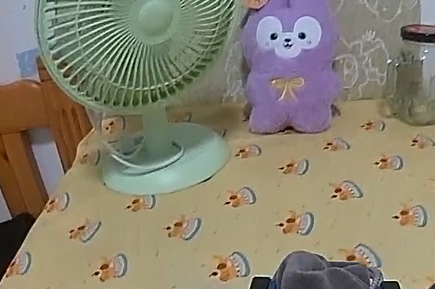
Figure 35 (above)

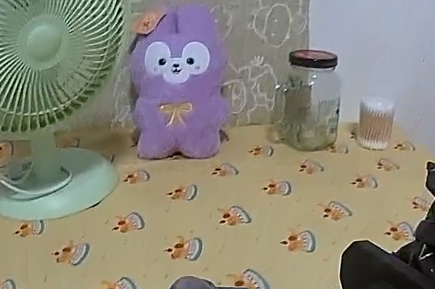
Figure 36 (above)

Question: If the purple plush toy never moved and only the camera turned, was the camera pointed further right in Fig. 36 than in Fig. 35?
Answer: yes

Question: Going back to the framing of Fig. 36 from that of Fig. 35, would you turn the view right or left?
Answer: right

